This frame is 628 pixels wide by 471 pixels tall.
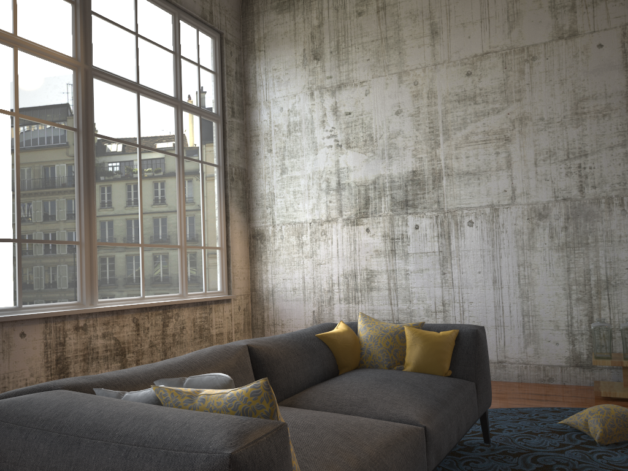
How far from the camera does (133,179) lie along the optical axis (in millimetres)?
5579

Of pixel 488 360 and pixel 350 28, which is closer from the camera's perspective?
pixel 488 360

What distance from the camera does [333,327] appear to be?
3.88 meters

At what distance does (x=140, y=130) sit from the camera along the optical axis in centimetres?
568

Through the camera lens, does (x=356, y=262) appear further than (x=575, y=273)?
Yes

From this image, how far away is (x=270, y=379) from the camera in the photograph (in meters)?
2.99

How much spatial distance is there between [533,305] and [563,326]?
13.7 inches

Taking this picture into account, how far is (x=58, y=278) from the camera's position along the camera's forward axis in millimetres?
4744

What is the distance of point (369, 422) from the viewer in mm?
2415

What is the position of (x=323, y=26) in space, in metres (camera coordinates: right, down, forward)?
(0.12, -2.84, 6.79)

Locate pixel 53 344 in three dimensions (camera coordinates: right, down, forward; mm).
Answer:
(-2197, 771, 4588)

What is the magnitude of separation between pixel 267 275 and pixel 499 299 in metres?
2.92

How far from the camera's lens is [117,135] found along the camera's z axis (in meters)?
5.42

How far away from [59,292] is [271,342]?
253cm

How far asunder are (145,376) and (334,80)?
5.23 m

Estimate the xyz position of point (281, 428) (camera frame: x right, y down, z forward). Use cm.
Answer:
(-9, 47, 146)

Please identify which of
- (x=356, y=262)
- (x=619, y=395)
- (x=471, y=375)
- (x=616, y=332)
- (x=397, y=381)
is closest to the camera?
(x=397, y=381)

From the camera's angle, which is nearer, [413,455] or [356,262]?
[413,455]

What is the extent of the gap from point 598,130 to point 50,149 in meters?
5.16

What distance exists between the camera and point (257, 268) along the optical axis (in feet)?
23.6

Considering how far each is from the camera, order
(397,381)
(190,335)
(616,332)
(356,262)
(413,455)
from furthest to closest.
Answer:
(356,262), (190,335), (616,332), (397,381), (413,455)

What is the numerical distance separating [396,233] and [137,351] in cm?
310

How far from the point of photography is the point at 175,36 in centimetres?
625
